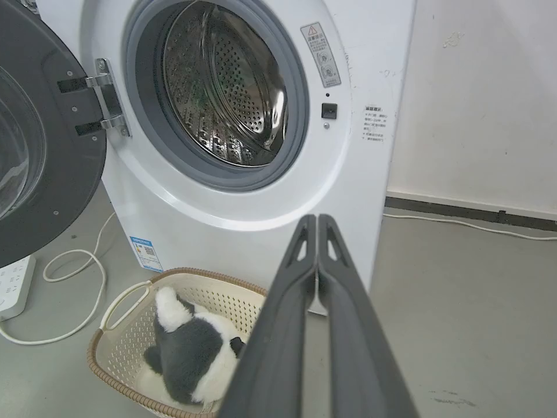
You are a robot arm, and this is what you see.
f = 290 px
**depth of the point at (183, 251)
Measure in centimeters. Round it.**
70 centimeters.

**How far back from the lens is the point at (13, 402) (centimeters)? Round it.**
58 centimeters.

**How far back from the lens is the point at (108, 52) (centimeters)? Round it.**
51 centimeters.

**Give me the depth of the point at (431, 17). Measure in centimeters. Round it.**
68 centimeters.

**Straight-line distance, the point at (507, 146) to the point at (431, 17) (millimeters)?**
429 millimeters.

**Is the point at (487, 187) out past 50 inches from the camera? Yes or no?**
No.

